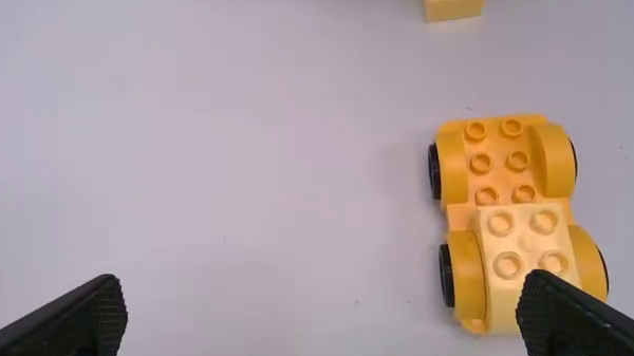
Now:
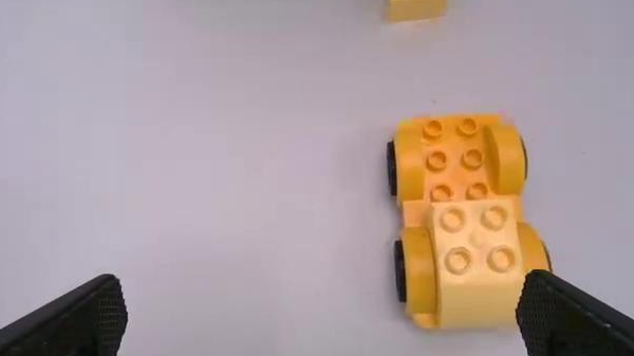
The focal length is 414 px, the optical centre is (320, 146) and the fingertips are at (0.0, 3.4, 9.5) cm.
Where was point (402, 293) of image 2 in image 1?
[449, 298]
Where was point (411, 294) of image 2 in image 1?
[459, 299]
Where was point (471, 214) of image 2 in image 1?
[519, 218]
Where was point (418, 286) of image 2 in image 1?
[467, 291]
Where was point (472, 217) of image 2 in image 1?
[521, 220]
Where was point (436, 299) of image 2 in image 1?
[486, 304]
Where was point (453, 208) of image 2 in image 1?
[501, 212]
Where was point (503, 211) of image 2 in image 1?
[553, 215]
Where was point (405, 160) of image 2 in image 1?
[448, 162]
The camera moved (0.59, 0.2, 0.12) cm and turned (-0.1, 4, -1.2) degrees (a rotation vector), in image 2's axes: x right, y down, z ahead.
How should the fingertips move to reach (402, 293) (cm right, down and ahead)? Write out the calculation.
Same point in image 1: (449, 298)
Lens distortion: small, but the shift is too small to rely on once the turn is undone
Depth ≈ 17.7 cm
Right of the camera = (x − centre x) × depth / focal length = (402 − 320) × 17.7 / 414 = 3.5 cm
Down from the camera = (y − centre y) × depth / focal length = (293 − 146) × 17.7 / 414 = 6.3 cm
Offset = (right, down, depth) − fingertips = (3.5, 6.3, 17.7) − (0.0, 3.4, 9.5) = (3.5, 2.9, 8.2) cm
Is that point where the fingertips would close? no
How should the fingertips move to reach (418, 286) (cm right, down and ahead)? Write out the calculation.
Same point in image 1: (467, 291)
Lens distortion: small, but the shift is too small to rely on once the turn is undone
Depth ≈ 16.4 cm
Right of the camera = (x − centre x) × depth / focal length = (418 − 320) × 16.4 / 414 = 3.9 cm
Down from the camera = (y − centre y) × depth / focal length = (286 − 146) × 16.4 / 414 = 5.5 cm
Offset = (right, down, depth) − fingertips = (3.9, 5.5, 16.4) − (0.0, 3.4, 9.5) = (3.9, 2.1, 6.9) cm
Is that point where the fingertips would close? no
